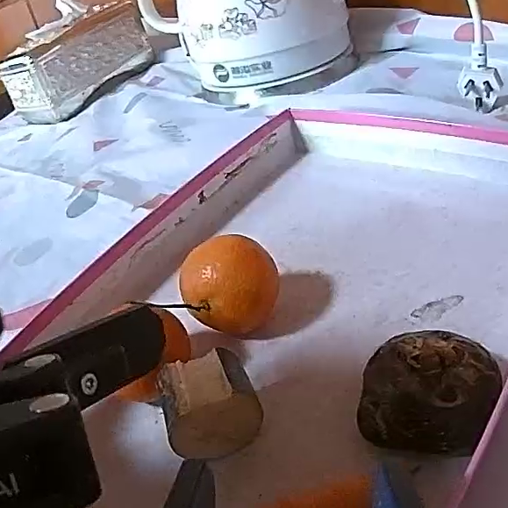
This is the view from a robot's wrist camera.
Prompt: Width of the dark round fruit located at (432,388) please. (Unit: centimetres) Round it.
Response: 4 cm

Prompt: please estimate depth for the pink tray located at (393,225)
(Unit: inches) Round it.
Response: 10 in

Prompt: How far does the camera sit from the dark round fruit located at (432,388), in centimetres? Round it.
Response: 16 cm

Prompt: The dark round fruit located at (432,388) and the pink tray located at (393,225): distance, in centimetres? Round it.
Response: 12 cm

